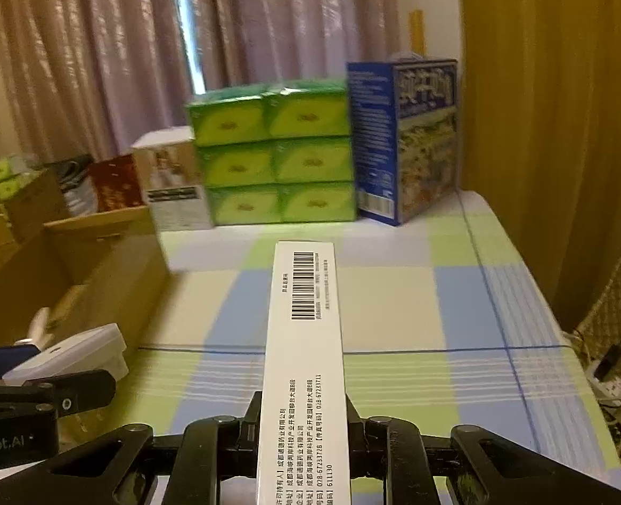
**camera distance: the surface at 143,14 less than the surface at 611,465? True or false?**
false

**Compute the depth of the surface at 443,462 in camera coordinates. Answer in a sentence.**
It's 80 mm away.

**Does the gap between the lens and the surface at 54,374 exceed 80 mm? True or false?**
true

**How far is the surface at 611,465 away from the surface at 143,14? Tell me briefly.**
~1875 mm

**The surface at 443,462 to the surface at 584,212, how far? Tell me briefly.**
Somewhere around 969 mm.

**In three-dimensional space, how far apart are the surface at 441,53 and the surface at 54,374? Tell me briefly.**
Estimated: 938 mm.

